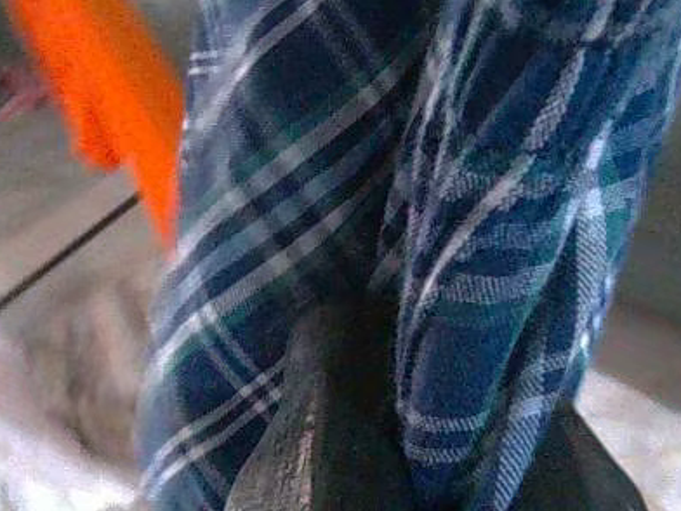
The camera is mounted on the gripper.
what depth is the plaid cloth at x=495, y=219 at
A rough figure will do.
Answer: Roughly 6 cm.
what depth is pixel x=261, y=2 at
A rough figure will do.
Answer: Roughly 10 cm.
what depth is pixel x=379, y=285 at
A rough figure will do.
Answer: Roughly 10 cm.
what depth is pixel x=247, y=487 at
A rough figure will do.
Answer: Roughly 6 cm.
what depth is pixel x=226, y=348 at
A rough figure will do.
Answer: Roughly 11 cm.
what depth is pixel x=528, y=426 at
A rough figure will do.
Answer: Roughly 6 cm.
